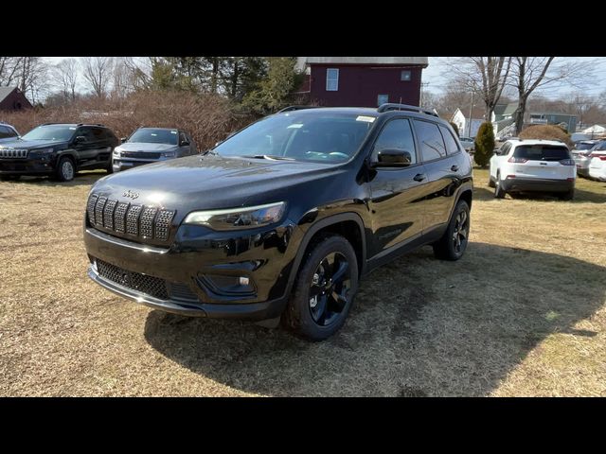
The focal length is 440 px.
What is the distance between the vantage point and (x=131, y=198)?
2.90 meters

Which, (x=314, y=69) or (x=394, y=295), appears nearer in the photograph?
(x=394, y=295)

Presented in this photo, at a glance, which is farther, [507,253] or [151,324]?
[507,253]

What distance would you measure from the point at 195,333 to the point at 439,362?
5.99 ft

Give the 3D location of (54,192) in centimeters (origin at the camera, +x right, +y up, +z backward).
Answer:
(-569, 79, -1012)

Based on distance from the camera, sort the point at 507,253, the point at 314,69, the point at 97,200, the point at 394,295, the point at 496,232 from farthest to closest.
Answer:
1. the point at 314,69
2. the point at 496,232
3. the point at 507,253
4. the point at 394,295
5. the point at 97,200

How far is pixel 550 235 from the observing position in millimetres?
7559

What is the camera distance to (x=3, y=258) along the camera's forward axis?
194 inches

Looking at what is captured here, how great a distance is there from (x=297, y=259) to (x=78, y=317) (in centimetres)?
199

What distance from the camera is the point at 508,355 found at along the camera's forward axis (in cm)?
329

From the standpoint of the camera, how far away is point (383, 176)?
12.5 ft

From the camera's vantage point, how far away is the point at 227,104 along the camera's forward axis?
2538cm

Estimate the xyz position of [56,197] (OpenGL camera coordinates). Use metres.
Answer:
(-5.25, 0.63, -9.41)

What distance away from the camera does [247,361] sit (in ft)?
10.0

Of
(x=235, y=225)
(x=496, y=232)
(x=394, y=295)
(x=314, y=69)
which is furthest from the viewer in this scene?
(x=314, y=69)

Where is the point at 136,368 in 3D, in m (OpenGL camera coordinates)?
(-1.10, -0.93, -2.92)

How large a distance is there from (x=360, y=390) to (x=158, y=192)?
5.89 feet

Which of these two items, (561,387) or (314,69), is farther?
(314,69)

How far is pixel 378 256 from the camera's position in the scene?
12.7 ft

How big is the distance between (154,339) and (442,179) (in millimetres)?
3397

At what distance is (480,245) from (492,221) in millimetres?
2321

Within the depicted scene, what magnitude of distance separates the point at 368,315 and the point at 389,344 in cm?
53

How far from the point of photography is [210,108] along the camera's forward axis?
2103 cm
